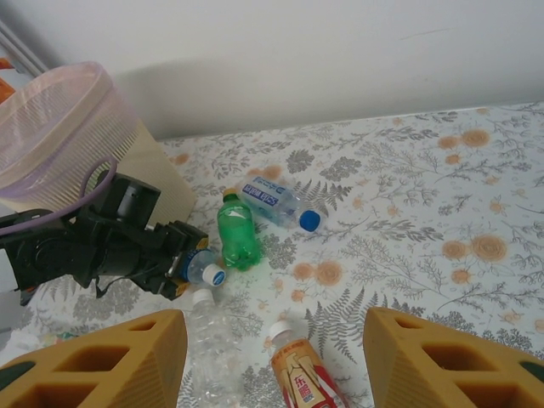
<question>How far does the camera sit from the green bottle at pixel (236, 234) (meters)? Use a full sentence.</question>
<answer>Measured from the camera, the green bottle at pixel (236, 234) is 0.542 meters away.</answer>
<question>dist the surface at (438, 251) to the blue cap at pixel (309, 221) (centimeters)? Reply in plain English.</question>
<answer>Straight-line distance, the surface at (438, 251) to the blue cap at pixel (309, 221): 18.7 centimeters.</answer>
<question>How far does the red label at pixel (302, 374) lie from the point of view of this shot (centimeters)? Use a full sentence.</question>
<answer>Relative to the camera, the red label at pixel (302, 374) sits at a depth of 37.7 centimeters.</answer>
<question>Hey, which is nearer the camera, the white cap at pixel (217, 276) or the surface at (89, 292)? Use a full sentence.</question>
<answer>Of the white cap at pixel (217, 276) and the surface at (89, 292), the lower depth value goes to the white cap at pixel (217, 276).</answer>
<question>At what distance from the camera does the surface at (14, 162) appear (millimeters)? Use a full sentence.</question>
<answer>Relative to the camera, the surface at (14, 162) sits at a depth of 409 millimeters.</answer>
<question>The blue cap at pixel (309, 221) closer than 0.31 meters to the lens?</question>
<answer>no</answer>
